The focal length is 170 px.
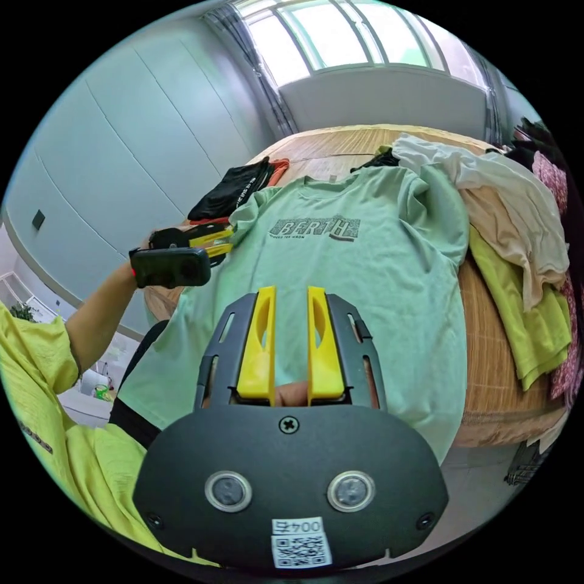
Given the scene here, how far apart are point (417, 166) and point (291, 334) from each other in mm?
507

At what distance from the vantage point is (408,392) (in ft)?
0.53

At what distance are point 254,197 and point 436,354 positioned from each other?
58.4cm

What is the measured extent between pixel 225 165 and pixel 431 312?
1.93m

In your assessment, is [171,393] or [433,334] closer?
[433,334]

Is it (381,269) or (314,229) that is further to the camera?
(314,229)

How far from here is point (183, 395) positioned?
0.815 feet

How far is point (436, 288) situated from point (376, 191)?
0.931ft

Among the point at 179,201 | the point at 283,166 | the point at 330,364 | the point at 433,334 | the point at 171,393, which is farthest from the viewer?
the point at 179,201

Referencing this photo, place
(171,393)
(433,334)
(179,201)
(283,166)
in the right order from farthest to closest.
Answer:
1. (179,201)
2. (283,166)
3. (171,393)
4. (433,334)

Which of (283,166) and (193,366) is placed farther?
(283,166)

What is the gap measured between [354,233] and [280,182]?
0.45 m

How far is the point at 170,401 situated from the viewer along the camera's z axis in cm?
24.2

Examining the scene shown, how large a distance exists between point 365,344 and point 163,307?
660mm

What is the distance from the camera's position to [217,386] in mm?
60

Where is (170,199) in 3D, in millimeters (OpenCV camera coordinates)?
(-974, -774, 995)

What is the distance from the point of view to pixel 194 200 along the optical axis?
3.871ft

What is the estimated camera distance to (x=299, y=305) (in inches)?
11.01

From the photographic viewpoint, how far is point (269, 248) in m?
0.39

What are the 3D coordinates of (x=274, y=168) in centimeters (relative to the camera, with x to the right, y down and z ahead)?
(-8.3, -56.0, 61.0)

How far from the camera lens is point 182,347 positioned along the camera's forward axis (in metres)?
0.32

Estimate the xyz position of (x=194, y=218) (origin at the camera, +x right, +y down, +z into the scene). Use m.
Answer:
(-0.405, -0.326, 0.584)

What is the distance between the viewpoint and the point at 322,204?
0.41m
